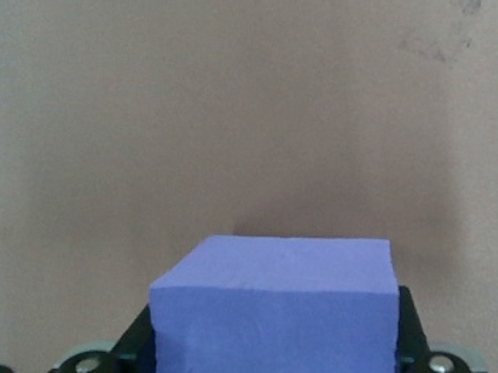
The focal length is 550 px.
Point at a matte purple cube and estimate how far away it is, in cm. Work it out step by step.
Position in the image: (273, 348)
Endpoints: (155, 348), (396, 348)
Span in the image = 396 - 155 = 241 px
Actual span ≈ 5.6 cm
Depth = focal length · actual span / span in the image = 550 · 5.6 / 241 = 12.8 cm
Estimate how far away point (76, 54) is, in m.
0.20
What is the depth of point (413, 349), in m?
0.12
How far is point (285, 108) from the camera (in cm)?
18.8
